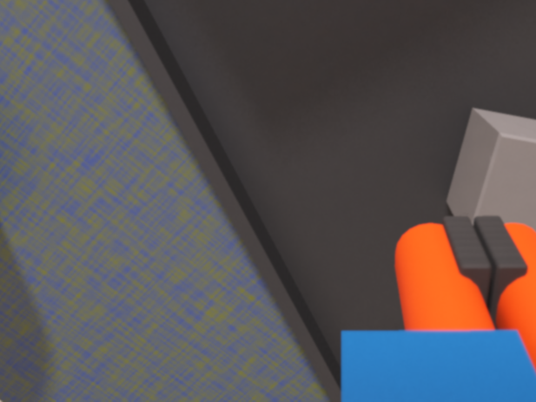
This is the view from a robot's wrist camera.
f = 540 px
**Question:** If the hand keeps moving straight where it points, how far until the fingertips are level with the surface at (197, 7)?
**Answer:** 69 mm

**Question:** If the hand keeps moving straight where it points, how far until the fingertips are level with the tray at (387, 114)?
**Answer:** 68 mm

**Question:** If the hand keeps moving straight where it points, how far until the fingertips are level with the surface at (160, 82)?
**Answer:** 55 mm

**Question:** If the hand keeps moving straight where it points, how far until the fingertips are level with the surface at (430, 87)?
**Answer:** 68 mm

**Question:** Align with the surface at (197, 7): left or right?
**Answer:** Left

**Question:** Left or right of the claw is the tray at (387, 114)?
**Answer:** Left

